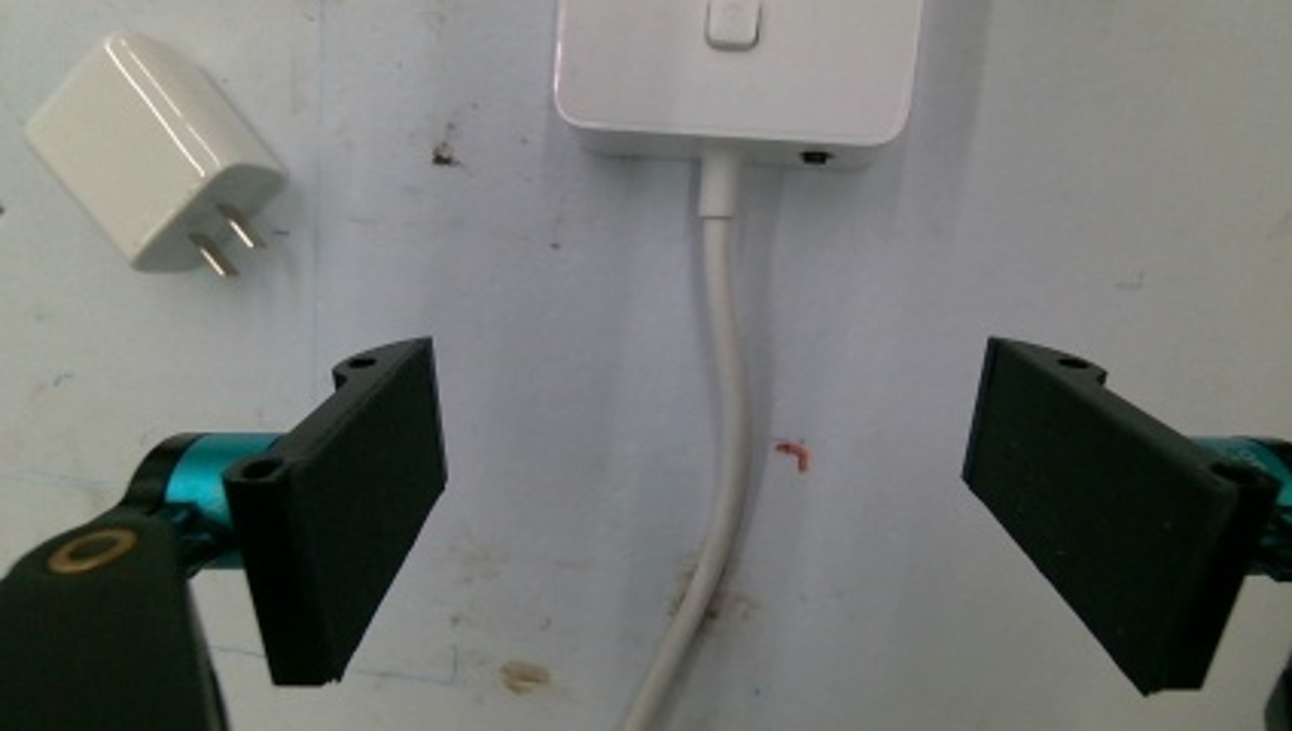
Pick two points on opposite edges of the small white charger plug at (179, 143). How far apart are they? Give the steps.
Actual size: about 5.1 cm
Opposite edges: (92, 220), (230, 100)
Apparent size = sqrt((230 - 92)^2 + (220 - 100)^2) = 183 px
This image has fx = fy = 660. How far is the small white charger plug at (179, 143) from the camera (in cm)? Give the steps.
Depth = focal length * actual size / apparent size = 660 * 5.1 / 183 = 18.4 cm
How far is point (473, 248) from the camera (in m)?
0.20
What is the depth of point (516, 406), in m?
0.20
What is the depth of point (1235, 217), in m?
0.17
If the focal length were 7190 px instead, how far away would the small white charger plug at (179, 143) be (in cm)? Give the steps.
Depth = focal length * actual size / apparent size = 7190 * 5.1 / 183 = 200.4 cm
